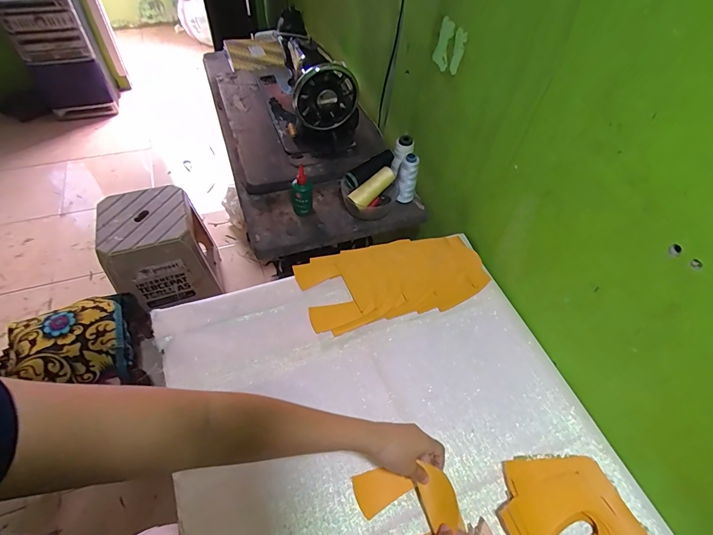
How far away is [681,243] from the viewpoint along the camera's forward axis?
0.42m

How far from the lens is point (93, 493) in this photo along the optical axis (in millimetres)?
1092

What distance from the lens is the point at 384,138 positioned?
103.6cm

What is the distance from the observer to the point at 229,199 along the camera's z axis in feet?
5.59

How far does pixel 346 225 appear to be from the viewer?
818 millimetres

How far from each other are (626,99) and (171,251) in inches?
47.16

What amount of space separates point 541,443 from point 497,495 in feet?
0.35

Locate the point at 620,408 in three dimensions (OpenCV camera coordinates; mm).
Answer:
(390, 208, 564)

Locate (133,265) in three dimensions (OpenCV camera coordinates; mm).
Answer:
(-705, -6, 1213)

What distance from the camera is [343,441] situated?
1.354 ft

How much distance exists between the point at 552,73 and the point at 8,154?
261.0cm

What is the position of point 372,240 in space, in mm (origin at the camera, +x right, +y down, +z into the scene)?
(35, -59, 833)

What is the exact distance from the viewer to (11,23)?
1872 millimetres

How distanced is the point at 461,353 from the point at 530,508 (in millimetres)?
233

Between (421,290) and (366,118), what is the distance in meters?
0.53

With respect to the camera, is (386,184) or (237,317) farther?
(386,184)

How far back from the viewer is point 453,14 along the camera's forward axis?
0.71 m

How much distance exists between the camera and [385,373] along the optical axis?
62.5 cm

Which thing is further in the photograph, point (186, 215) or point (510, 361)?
point (186, 215)

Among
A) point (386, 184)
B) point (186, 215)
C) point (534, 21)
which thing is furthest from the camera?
point (186, 215)

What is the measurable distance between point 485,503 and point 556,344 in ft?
0.93

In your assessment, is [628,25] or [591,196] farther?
[591,196]

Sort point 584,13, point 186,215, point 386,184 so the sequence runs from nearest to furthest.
point 584,13 → point 386,184 → point 186,215
